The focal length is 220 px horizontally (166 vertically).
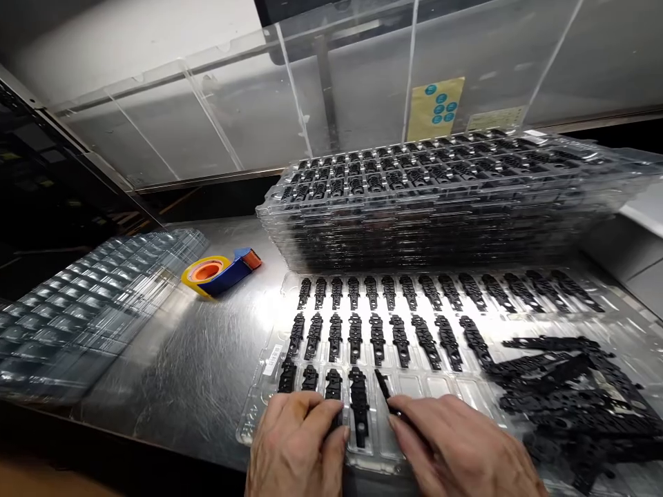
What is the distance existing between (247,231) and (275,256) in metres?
0.208

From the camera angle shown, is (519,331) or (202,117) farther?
(202,117)

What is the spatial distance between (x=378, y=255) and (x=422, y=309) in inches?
5.44

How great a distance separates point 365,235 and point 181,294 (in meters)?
0.480

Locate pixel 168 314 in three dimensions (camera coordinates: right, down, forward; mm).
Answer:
(-374, 203, 450)

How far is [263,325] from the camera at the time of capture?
0.365 m

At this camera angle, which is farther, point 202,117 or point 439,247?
point 202,117

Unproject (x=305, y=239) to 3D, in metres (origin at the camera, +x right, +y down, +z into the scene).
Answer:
(-0.052, -0.022, 0.423)

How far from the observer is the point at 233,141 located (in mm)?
532

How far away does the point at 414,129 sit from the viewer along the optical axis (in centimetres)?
51.6

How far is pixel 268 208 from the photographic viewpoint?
0.359m

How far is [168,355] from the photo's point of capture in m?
0.335

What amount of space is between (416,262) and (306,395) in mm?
323

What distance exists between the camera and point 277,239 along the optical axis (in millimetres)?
413

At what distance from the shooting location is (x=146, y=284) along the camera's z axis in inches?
16.13

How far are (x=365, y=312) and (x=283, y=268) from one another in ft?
0.719

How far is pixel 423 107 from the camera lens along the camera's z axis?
476 millimetres

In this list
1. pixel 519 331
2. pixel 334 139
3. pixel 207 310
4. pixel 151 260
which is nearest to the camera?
pixel 519 331

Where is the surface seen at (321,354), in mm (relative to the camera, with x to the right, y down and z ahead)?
(-15, 201, 310)

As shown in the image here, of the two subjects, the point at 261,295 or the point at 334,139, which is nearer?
the point at 261,295

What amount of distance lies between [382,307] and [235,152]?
1.992 ft

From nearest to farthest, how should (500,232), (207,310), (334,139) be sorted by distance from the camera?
(500,232) → (207,310) → (334,139)

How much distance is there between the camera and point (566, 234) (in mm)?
380
